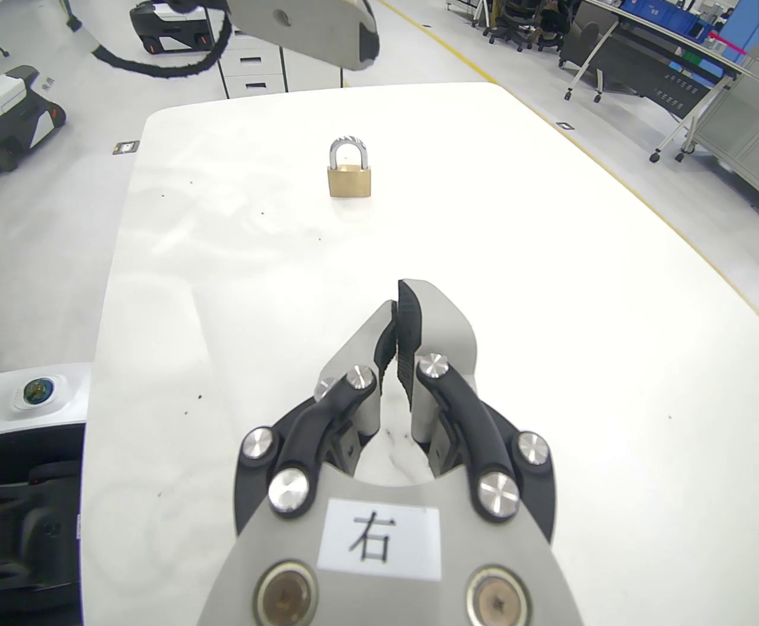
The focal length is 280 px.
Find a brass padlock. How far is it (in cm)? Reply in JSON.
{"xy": [348, 181], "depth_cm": 30.0}
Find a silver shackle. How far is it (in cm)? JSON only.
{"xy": [338, 142], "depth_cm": 27.4}
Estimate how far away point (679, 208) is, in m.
1.654
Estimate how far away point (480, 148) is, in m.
0.389
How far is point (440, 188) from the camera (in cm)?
33.1
